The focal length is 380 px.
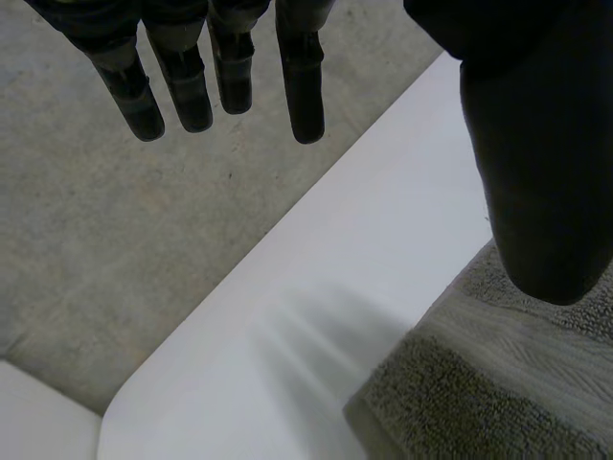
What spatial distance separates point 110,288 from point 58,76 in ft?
0.869

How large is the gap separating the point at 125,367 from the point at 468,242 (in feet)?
1.544

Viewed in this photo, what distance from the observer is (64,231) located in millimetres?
460

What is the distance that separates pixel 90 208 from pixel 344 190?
32.5cm

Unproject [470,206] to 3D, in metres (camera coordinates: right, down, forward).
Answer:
(0.142, -0.023, 0.326)

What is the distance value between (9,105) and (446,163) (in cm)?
48.8

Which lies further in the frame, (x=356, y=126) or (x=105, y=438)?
(x=356, y=126)

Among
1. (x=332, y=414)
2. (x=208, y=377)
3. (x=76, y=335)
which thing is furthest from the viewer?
(x=76, y=335)

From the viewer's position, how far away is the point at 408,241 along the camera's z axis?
1.137 ft

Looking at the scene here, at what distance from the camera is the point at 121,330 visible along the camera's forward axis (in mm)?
505

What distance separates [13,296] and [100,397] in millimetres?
172

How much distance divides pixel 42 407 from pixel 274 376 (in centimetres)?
30.2

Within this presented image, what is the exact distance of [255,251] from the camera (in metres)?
0.552

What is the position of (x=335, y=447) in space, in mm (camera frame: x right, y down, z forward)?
(19, 140, 245)

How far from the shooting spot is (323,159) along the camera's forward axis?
1.946 ft

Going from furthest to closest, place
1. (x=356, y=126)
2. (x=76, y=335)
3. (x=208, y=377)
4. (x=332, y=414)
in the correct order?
1. (x=356, y=126)
2. (x=76, y=335)
3. (x=208, y=377)
4. (x=332, y=414)

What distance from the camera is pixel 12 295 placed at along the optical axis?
1.469ft

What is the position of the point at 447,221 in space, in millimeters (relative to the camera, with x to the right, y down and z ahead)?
(124, -10, 331)

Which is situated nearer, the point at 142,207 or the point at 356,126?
the point at 142,207

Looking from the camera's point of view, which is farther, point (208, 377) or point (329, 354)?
point (208, 377)

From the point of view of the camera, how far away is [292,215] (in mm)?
559

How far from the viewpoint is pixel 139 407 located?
17.41 inches

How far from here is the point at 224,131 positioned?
0.524 m
